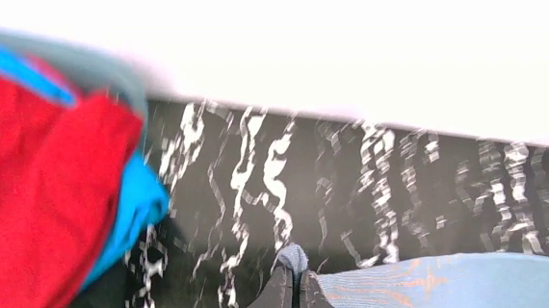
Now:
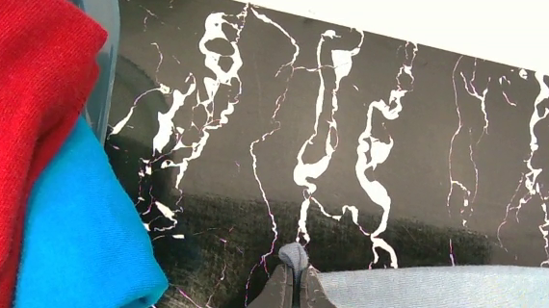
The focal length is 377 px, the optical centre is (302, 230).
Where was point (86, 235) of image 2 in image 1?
[141, 185]
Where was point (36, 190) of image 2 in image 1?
[123, 173]
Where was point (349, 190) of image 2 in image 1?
[260, 190]
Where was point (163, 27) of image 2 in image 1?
[162, 118]
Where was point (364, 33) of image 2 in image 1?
[265, 113]
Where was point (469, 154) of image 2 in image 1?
[327, 169]
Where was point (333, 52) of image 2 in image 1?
[249, 123]
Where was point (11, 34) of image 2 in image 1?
[116, 125]
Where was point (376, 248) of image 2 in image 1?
[277, 219]
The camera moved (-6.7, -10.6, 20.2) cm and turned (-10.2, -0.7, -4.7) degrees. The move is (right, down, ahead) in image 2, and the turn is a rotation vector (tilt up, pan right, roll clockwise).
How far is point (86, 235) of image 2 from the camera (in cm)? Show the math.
Match in image 1: (141, 185)
Lens distortion: small
Corrected for the turn = (141, 185) rotated by (10.2, 0.7, 4.7) degrees = (147, 102)
Shift in y = 102 − 235 = -133 px
Pixels from centre = 102 − 230 = -128 px
Depth = (focal length × move down − pixels from centre × move ahead) / shift = (377 × (-10.6) − (-128) × 20.2) / (-133) = (-3996.2 − (-2585.6)) / (-133) = -1410.6 / (-133) = 10.6 cm
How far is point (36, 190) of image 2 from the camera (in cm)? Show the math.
Match in image 1: (123, 173)
Lens distortion: small
Corrected for the turn = (123, 173) rotated by (10.2, 0.7, 4.7) degrees = (129, 87)
Shift in y = 87 − 190 = -103 px
Pixels from centre = 87 − 230 = -143 px
Depth = (focal length × move down − pixels from centre × move ahead) / shift = (377 × (-10.6) − (-143) × 20.2) / (-103) = (-3996.2 − (-2888.6)) / (-103) = -1107.6 / (-103) = 10.8 cm
